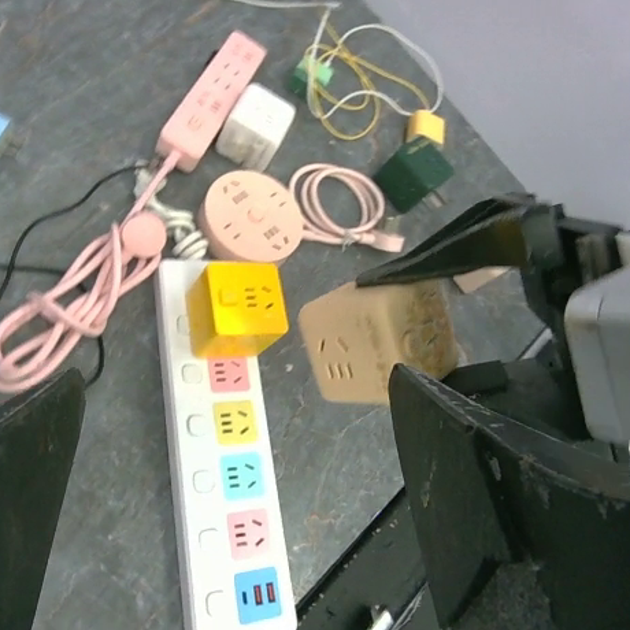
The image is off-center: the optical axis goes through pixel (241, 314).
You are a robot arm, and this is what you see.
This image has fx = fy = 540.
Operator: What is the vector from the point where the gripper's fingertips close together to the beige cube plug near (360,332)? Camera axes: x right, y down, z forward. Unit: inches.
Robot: (2.3, -0.4, 4.3)
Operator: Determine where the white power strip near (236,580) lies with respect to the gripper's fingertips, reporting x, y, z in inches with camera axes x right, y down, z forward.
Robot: (-0.1, 6.8, 9.2)
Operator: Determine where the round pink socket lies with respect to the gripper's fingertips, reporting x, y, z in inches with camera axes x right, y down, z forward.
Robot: (-3.1, -3.4, 11.6)
